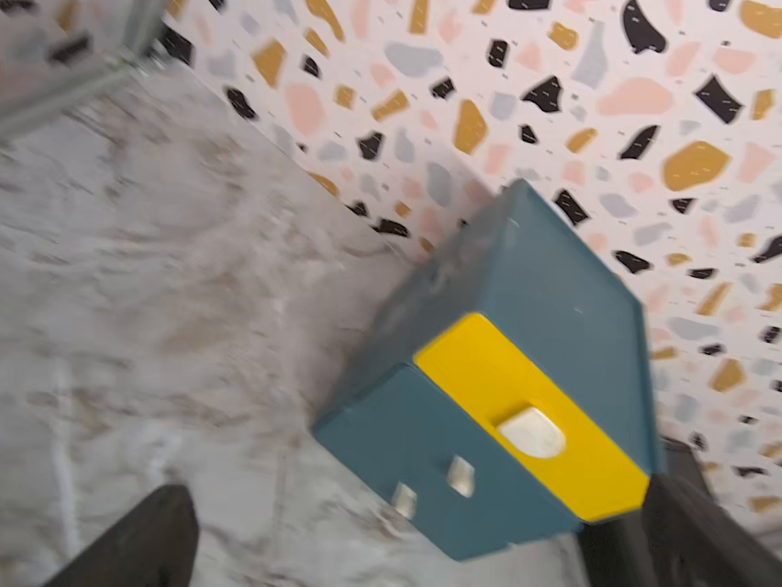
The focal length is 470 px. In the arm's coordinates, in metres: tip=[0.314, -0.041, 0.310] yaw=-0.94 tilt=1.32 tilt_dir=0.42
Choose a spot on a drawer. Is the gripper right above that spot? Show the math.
Drawer: at (519, 384)
Spot straight below the gripper: below the picture
Offset right in the picture ≈ 0.159 m
Offset up in the picture ≈ 0.120 m
Picture right, in the arm's axes = (cos(yaw), sin(yaw)) = (cos(-0.94), sin(-0.94)) = (0.590, -0.808)
Picture up, in the arm's axes = (-sin(yaw), cos(yaw)) = (0.808, 0.590)
Move = offset right × picture right + offset up × picture up = 0.159 × (0.590, -0.808) + 0.120 × (0.808, 0.590) = (0.191, -0.058) m
Target = tip + move = (0.314, -0.041) + (0.191, -0.058) = (0.505, -0.099) m
Length of the move = √(0.191² + (-0.058)²) = 0.200 m
Lined up (within 0.02 m)? 0.200 ≥ 0.02, so no
